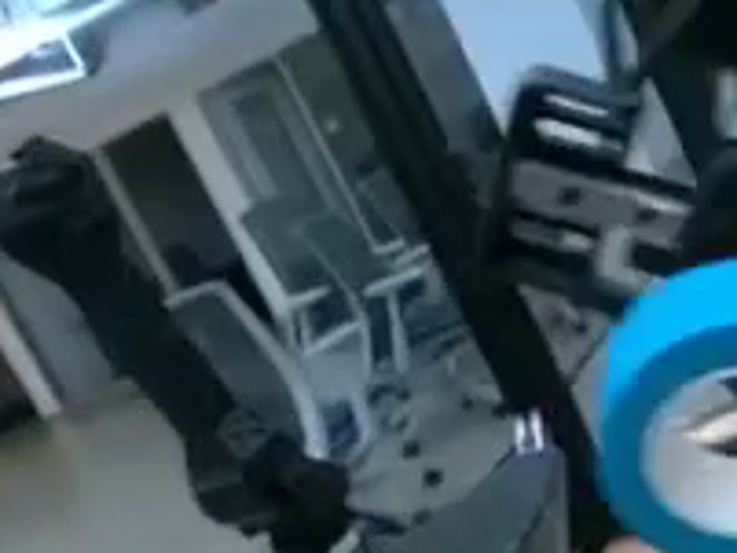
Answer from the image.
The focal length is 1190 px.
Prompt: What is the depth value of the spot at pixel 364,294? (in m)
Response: 4.2

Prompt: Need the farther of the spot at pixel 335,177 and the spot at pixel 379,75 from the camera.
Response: spot at pixel 335,177

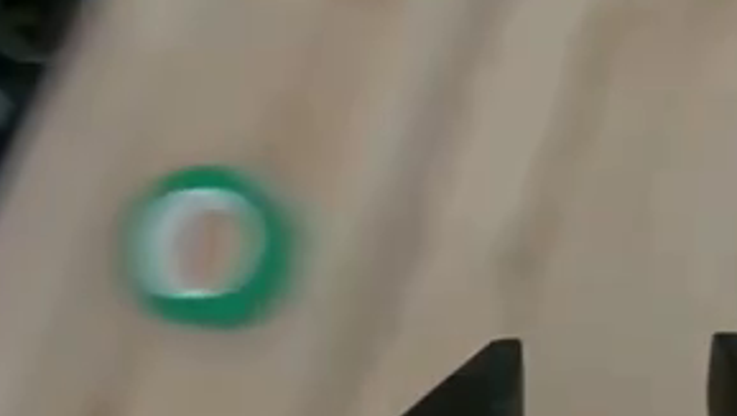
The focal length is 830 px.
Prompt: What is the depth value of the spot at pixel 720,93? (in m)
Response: 0.3

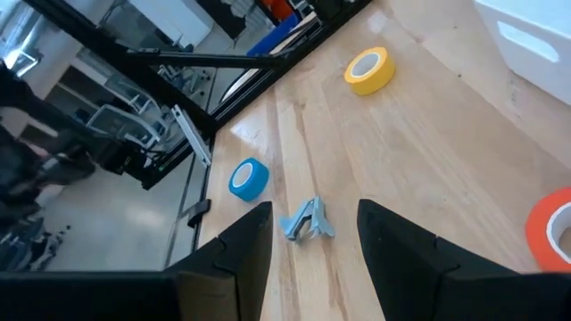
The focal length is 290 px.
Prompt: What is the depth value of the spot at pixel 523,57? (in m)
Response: 0.2

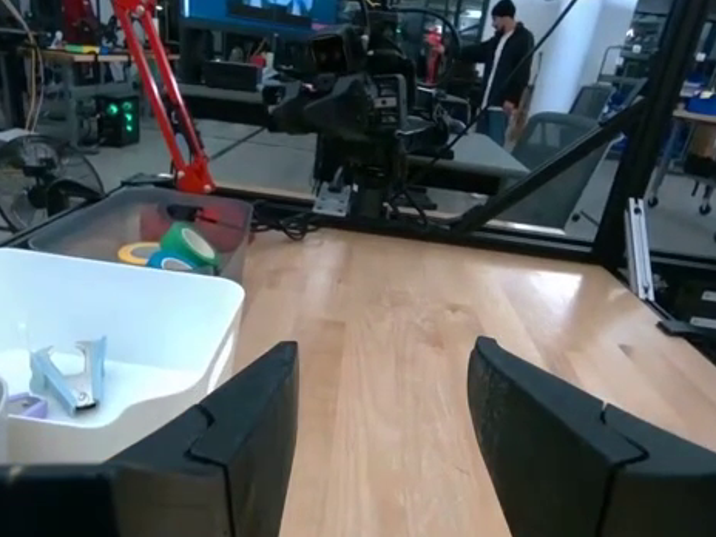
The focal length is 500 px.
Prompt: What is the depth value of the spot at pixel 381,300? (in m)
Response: 0.5

